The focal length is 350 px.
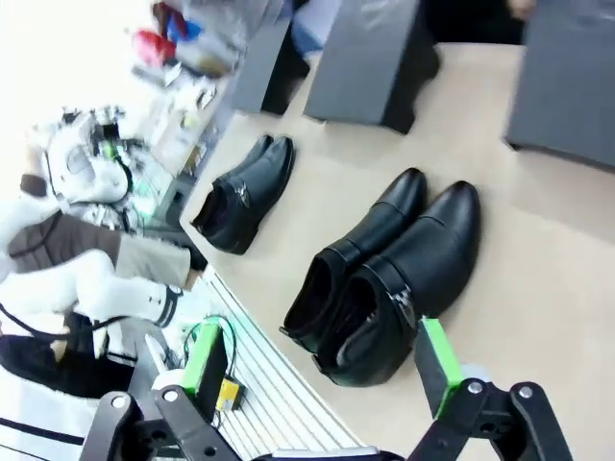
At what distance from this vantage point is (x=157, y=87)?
285.9cm

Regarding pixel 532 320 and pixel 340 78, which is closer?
pixel 532 320

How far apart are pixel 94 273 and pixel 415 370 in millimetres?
770

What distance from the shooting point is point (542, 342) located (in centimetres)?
27.6

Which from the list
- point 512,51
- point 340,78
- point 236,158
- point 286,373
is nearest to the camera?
point 512,51

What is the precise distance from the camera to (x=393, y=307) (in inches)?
13.15

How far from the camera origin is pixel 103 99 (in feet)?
8.982

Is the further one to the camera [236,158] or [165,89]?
[165,89]

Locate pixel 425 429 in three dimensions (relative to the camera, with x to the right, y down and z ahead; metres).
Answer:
(0.128, 0.210, 0.325)

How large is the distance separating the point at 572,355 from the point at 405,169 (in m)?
0.337

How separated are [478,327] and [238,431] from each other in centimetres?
61.7

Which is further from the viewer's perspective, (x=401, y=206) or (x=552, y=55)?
(x=401, y=206)

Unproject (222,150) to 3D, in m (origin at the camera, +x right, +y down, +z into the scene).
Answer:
(-0.256, -0.260, 0.999)

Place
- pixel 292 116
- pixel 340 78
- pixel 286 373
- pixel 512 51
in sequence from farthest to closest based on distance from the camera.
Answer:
pixel 292 116 > pixel 286 373 > pixel 340 78 > pixel 512 51

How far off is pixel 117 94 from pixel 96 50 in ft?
1.681

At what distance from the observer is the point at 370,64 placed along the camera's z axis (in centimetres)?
49.3

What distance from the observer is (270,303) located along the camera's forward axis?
0.580 metres

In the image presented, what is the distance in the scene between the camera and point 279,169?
0.685 m

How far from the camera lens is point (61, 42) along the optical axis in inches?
89.14

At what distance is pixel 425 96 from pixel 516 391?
514mm

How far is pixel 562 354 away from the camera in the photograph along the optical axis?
25.6 centimetres

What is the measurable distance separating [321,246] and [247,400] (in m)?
0.432

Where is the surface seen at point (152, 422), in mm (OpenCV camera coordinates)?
(-46, 55, 86)
